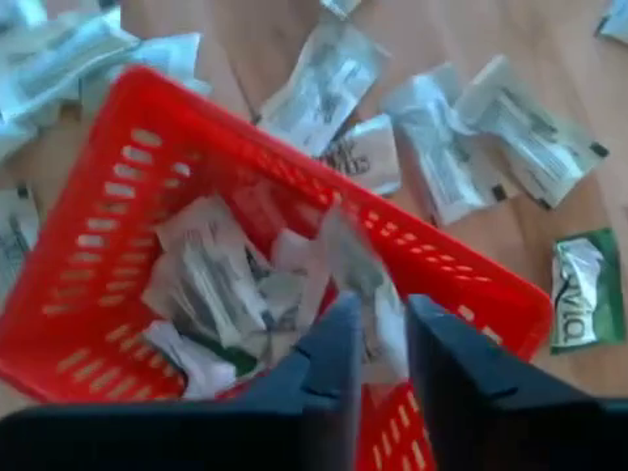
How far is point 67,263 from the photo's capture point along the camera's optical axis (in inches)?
6.13

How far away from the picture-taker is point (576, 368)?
0.172 meters

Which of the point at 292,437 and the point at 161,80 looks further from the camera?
the point at 161,80

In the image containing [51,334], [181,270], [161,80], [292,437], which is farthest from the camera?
[181,270]

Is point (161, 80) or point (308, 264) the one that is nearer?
point (161, 80)

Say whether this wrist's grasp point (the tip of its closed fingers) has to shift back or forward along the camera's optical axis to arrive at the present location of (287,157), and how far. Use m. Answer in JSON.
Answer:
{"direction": "forward", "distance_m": 0.026}

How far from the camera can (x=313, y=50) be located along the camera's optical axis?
0.595 feet

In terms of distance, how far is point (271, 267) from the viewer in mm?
185

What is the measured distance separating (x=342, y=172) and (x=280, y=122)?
33 mm

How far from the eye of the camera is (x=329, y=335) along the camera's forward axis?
8.1 centimetres

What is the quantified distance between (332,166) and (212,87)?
65 millimetres

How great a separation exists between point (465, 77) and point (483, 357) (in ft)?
0.459

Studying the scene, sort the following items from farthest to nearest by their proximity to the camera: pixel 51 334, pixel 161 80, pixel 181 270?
pixel 181 270 > pixel 51 334 > pixel 161 80

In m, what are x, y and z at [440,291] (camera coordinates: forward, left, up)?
(0.176, -0.053, -0.023)

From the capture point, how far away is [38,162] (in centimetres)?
20.5

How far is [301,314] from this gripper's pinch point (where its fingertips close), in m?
0.077

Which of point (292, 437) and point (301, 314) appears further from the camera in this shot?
point (301, 314)

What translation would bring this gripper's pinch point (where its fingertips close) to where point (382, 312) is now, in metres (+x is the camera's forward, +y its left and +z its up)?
(0.059, -0.008, -0.011)

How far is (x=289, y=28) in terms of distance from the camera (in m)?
0.185

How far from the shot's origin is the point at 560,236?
0.560 ft

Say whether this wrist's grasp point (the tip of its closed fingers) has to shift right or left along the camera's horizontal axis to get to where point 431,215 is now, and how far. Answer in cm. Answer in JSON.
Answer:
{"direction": "right", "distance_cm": 3.1}

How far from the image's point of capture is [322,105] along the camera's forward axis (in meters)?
0.179

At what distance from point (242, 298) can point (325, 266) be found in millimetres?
36

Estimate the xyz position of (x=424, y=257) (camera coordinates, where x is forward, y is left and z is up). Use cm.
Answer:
(16.3, -4.3, -0.8)

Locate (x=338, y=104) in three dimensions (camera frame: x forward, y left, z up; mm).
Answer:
(179, -10, 55)

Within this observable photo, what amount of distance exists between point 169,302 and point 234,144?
80 millimetres
